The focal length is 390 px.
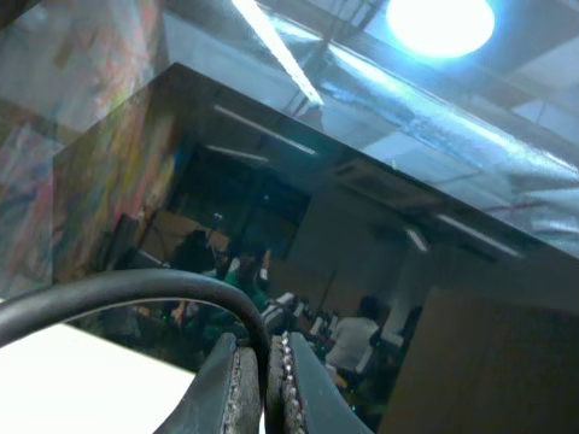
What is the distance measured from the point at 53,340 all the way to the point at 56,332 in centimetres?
1.5

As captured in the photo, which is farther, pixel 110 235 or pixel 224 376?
pixel 110 235

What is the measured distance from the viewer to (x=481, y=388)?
65.9 centimetres

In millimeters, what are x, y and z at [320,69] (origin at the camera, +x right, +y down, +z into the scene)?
(48, -237, 634)

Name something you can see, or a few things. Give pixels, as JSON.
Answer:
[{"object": "thin black cable", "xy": [92, 299]}]

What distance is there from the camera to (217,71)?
59.7 cm

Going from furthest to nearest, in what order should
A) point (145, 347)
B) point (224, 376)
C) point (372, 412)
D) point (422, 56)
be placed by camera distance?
point (422, 56) → point (372, 412) → point (145, 347) → point (224, 376)

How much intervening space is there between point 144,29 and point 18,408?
1.834 feet

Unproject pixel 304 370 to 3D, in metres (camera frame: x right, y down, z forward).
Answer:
(0.003, 0.028, 0.072)

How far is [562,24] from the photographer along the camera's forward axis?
2.109ft

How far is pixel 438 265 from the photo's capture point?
0.658 metres

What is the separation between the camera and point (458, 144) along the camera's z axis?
68.1 centimetres

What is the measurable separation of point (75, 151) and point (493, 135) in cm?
68.0

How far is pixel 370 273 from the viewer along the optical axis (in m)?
0.634

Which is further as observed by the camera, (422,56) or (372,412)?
(422,56)

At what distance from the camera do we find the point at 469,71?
68.3 cm

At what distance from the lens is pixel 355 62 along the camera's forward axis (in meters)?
0.648

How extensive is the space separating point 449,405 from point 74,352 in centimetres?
58.0
